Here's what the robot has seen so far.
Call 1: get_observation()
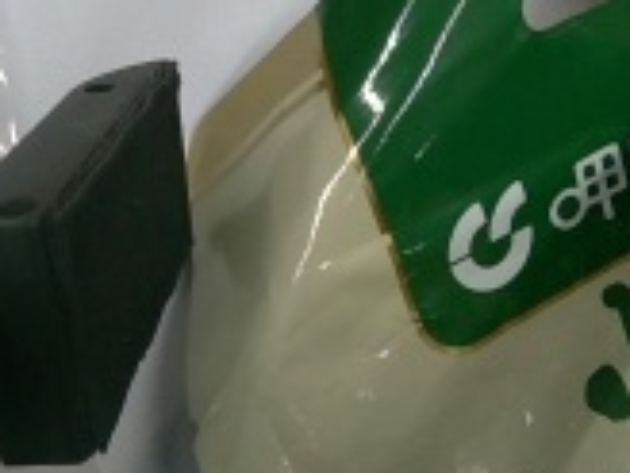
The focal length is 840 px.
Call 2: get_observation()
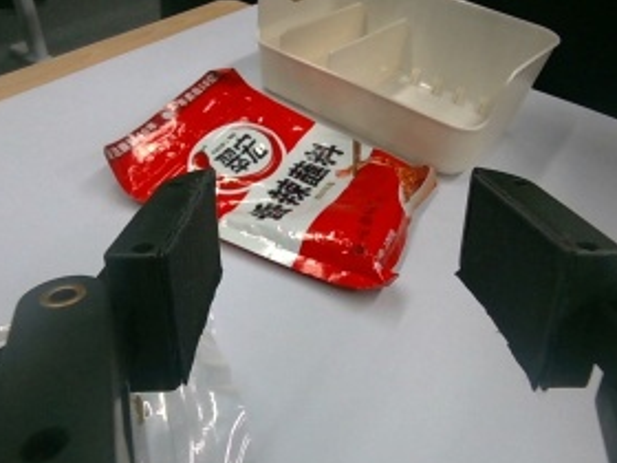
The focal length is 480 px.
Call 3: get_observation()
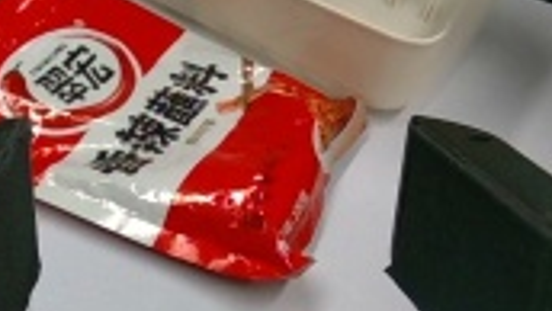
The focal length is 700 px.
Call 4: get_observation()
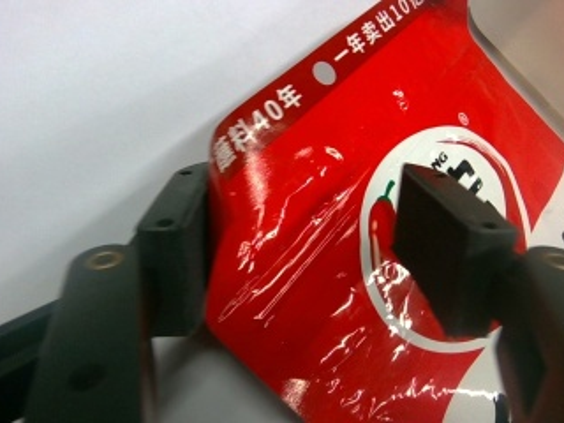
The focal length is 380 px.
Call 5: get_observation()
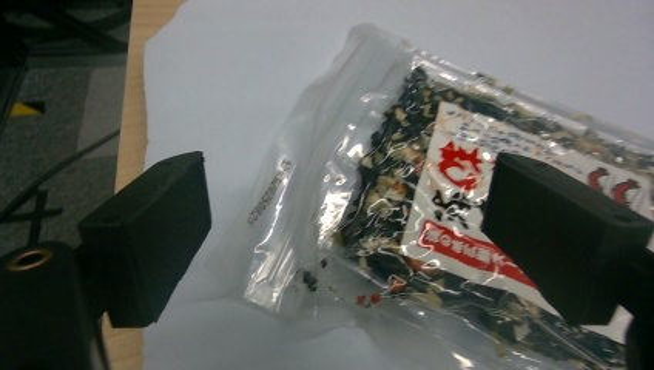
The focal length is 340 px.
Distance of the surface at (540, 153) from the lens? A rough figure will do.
182 millimeters
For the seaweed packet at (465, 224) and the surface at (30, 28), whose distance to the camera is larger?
the surface at (30, 28)
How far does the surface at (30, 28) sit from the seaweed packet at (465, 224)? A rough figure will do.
1293 millimeters
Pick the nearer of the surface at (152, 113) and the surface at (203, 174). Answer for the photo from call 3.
the surface at (203, 174)
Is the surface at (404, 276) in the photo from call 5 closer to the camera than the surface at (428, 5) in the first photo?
nope
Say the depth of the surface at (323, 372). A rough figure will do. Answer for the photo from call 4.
100 millimeters
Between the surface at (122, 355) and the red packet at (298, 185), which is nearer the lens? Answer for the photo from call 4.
the surface at (122, 355)
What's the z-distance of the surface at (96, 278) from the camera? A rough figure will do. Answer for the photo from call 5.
64 millimeters
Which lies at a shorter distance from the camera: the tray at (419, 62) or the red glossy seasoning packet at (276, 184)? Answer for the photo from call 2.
the red glossy seasoning packet
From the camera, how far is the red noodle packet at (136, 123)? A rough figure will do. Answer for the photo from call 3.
329 millimeters
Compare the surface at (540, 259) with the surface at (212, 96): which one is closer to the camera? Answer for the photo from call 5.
the surface at (540, 259)
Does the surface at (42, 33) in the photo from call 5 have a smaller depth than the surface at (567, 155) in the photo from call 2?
nope
